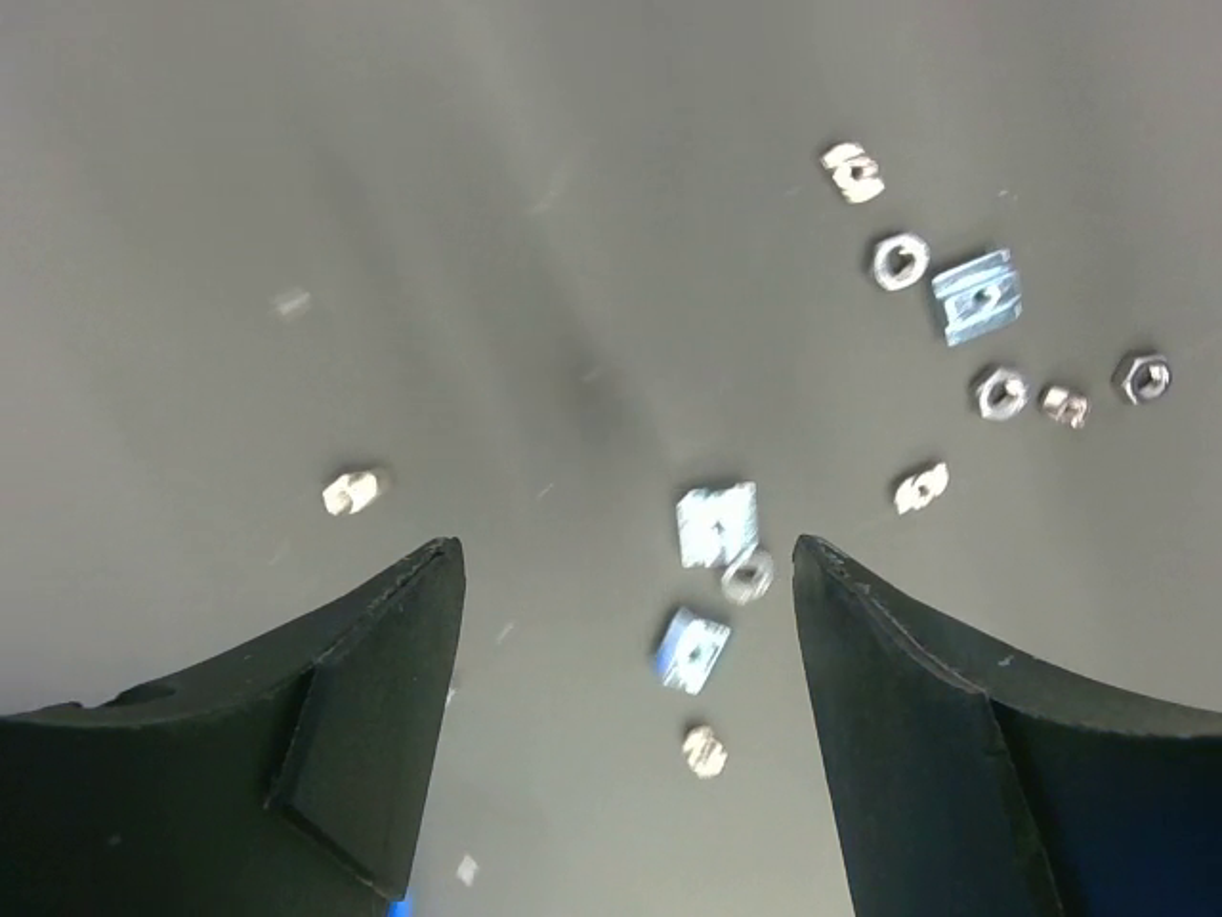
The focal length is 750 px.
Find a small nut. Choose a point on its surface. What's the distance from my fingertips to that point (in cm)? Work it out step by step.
Where the fingertips would meet: pixel (625, 556), depth ≈ 14.9 cm
Small nut: pixel (1142, 373), depth ≈ 20.7 cm
Forward = object depth - fingertip depth = 20.7 - 14.9 = 5.8 cm
Right of the fingertips ≈ 14.6 cm
Down from the fingertips ≈ -4.3 cm
Total distance = √(forward² + right² + down²) = √(5.8² + 14.6² + (-4.3)²) = 16.3 cm
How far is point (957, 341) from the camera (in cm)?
19.7
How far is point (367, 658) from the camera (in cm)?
9.6
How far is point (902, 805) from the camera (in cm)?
8.9
